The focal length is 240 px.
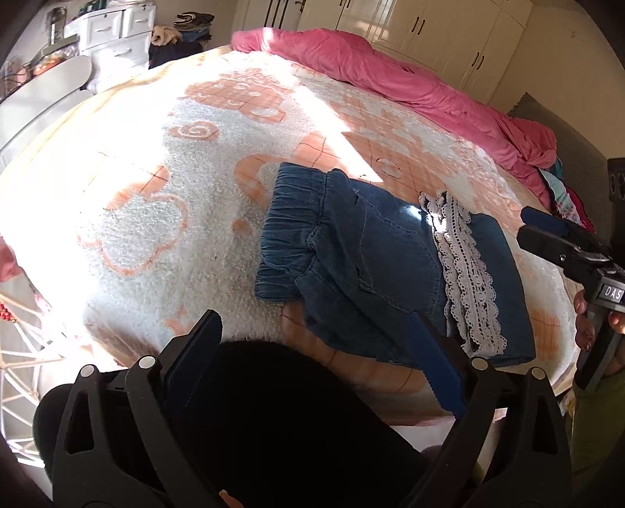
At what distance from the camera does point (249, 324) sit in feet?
0.567

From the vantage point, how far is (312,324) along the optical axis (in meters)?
0.175

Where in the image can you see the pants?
(375, 254)

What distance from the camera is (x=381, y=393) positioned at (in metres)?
0.167

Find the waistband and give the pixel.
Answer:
(289, 235)

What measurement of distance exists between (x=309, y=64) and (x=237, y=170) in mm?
737

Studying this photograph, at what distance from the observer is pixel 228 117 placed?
346 mm

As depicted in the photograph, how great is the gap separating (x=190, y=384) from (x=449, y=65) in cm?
316.7

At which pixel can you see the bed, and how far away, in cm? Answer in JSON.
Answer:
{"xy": [156, 195], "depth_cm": 21.6}

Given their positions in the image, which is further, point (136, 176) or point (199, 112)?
point (199, 112)

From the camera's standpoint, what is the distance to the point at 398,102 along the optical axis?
75.6 cm

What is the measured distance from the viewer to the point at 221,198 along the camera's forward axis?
0.235m

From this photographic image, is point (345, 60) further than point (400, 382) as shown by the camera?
Yes

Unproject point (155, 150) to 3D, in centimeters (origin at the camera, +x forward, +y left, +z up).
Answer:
(25.1, 21.1, 13.4)

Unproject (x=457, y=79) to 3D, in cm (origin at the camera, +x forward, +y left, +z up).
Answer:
(188.8, -166.7, 197.2)

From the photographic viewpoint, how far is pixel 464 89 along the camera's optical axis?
1.948 m

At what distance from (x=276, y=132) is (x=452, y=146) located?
21.96 inches

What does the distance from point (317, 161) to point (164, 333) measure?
0.279m

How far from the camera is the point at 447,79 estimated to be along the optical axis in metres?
1.937

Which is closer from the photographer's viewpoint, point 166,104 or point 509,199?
point 166,104
